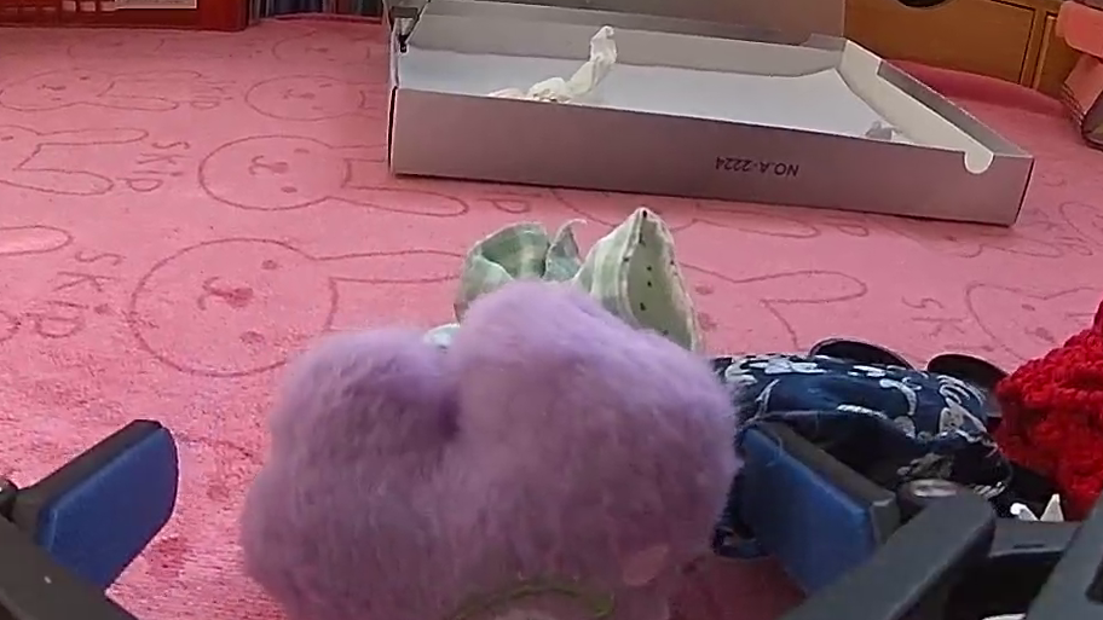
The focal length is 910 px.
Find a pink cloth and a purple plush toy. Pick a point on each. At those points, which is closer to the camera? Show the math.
Pink cloth: at (13, 244), depth: about 27.6 cm
Purple plush toy: at (491, 506), depth: about 12.5 cm
Compare the depths: 12.5 < 27.6
Closer to the camera: purple plush toy
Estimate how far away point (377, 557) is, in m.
0.128
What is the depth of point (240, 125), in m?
0.399
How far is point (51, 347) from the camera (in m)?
0.226
